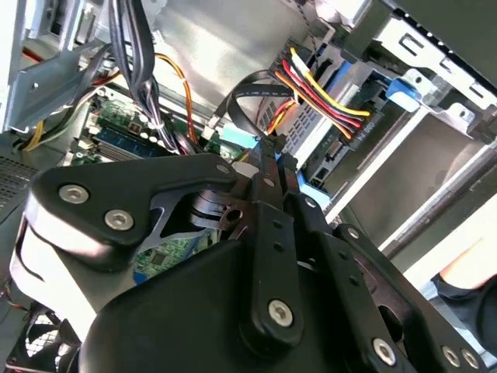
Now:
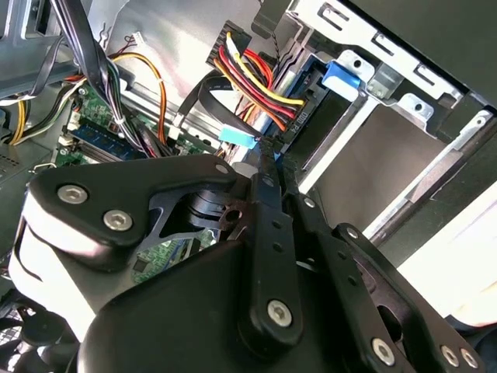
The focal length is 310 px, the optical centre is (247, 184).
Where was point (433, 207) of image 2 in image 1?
[471, 197]
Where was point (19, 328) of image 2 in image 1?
[55, 331]
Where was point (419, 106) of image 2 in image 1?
[463, 112]
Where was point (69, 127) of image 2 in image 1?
[91, 131]
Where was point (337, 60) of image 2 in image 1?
[402, 77]
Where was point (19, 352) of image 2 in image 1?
[59, 354]
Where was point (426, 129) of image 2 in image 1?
[467, 131]
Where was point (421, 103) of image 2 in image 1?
[465, 111]
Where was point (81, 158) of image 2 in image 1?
[98, 159]
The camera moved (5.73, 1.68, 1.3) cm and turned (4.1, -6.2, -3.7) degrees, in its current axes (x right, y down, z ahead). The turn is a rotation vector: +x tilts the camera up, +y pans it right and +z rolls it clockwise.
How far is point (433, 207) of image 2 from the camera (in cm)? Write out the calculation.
Same point in image 1: (471, 197)
Lens distortion: small
With the camera's turn undone = (471, 197) rotated by (-4.1, 6.2, 3.7) degrees = (526, 239)
Shift in x = 526 - 433 = 93 px
Pixels from centre = 526 - 247 = 279 px
Depth = (focal length * move right - pixels from centre * move ahead) / shift = (310 * 5.73 - 279 * 1.3) / 93 = (1776.3 - 362.7) / 93 = 1413.6 / 93 = 15.2 cm
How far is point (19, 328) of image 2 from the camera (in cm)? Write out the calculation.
Same point in image 1: (55, 331)
Lens distortion: small
With the camera's turn undone = (55, 331) rotated by (-4.1, 6.2, 3.7) degrees = (84, 338)
Shift in x = 84 - 19 = 65 px
Pixels from centre = 84 - 247 = -163 px
Depth = (focal length * move right - pixels from centre * move ahead) / shift = (310 * 5.73 - (-163) * 1.3) / 65 = (1776.3 - (-211.9)) / 65 = 1988.2 / 65 = 30.6 cm
